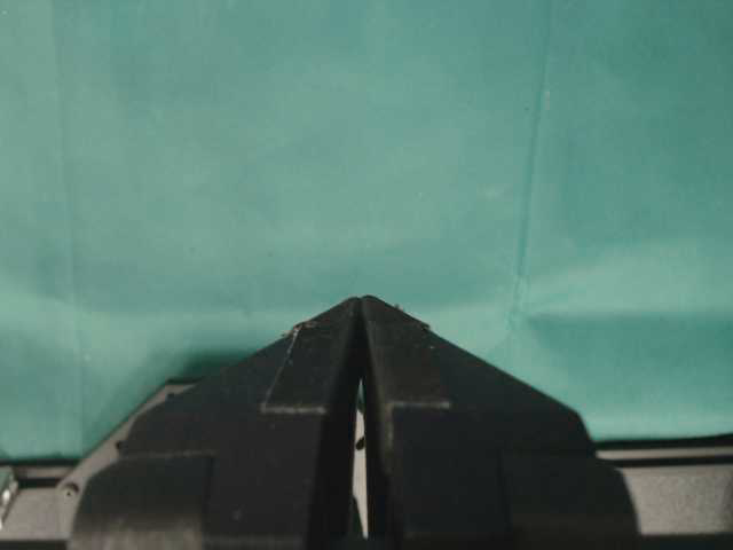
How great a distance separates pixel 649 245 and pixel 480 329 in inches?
4.37

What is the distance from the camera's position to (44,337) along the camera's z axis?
40.1 cm

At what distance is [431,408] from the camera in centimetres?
9.1

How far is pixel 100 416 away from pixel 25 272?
0.09 meters

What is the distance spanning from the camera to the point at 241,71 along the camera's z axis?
369 millimetres

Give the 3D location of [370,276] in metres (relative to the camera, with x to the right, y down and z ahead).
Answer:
(0.005, -0.005, 0.418)

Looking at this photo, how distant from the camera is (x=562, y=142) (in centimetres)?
40.7

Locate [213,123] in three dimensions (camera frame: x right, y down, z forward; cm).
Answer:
(-7.5, -8.2, 37.5)

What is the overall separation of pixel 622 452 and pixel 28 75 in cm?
41.3

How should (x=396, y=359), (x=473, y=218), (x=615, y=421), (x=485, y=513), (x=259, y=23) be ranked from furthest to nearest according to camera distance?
1. (x=615, y=421)
2. (x=473, y=218)
3. (x=259, y=23)
4. (x=396, y=359)
5. (x=485, y=513)

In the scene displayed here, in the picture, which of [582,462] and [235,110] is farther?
[235,110]

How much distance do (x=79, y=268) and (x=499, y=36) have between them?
0.819 feet

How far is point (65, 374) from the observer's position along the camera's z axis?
410 mm

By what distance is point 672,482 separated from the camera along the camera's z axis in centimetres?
50.6

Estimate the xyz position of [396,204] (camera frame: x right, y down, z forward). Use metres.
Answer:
(0.019, -0.044, 0.405)

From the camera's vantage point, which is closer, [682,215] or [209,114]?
[209,114]

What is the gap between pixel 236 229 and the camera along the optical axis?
396 millimetres

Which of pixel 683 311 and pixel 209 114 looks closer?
pixel 209 114

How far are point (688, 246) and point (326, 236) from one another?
21.7cm

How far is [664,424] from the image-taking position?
1.596 ft

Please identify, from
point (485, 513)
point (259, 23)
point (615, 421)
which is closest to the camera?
point (485, 513)

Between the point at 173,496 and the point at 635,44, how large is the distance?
389 mm

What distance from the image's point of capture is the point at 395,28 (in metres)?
0.37
